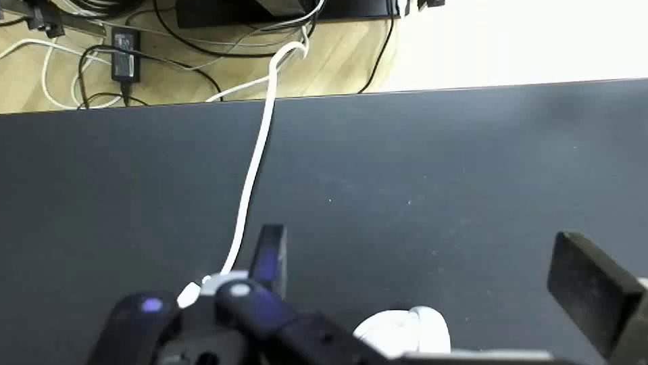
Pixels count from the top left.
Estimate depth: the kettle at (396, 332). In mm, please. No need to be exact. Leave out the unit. 597
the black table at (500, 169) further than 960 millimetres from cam No.
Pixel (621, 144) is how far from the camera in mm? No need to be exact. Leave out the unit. 587
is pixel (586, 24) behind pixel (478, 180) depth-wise Yes.
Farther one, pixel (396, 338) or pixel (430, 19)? pixel (430, 19)
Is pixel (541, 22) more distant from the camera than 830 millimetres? Yes.
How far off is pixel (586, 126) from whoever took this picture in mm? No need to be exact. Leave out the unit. 586
